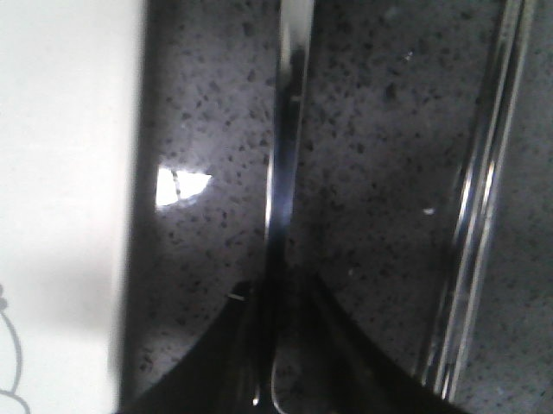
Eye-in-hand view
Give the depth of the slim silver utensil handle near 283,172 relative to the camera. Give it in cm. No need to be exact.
Estimated at 12 cm.
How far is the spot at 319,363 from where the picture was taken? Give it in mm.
The depth is 87 mm.
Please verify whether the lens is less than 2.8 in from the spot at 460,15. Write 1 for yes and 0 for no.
0
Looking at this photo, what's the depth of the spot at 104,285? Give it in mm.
It's roughly 120 mm from the lens.
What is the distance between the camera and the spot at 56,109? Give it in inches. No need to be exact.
I'd estimate 4 in.
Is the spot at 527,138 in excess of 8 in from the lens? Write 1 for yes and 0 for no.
0
